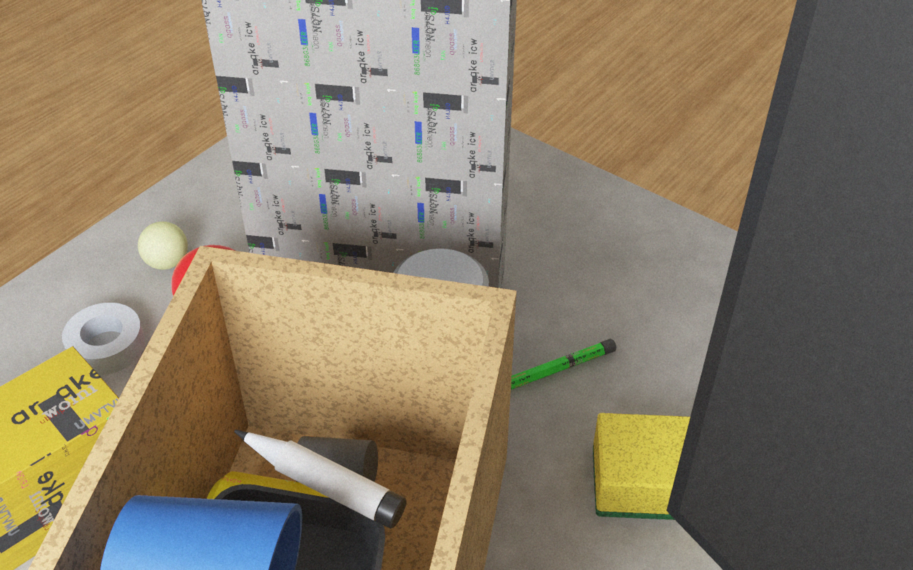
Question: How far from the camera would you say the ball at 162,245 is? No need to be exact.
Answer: 87 centimeters

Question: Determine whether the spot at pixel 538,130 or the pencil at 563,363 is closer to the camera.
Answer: The pencil at 563,363

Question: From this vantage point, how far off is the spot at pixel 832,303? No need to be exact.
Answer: 43 centimeters

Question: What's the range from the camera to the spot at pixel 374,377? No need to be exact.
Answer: 71 centimeters

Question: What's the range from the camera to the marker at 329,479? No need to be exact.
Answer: 60 centimeters

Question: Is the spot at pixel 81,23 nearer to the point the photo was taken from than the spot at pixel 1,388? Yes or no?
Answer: No

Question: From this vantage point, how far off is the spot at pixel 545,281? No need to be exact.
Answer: 89 centimeters

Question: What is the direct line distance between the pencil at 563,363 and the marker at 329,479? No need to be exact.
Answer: 27 centimeters

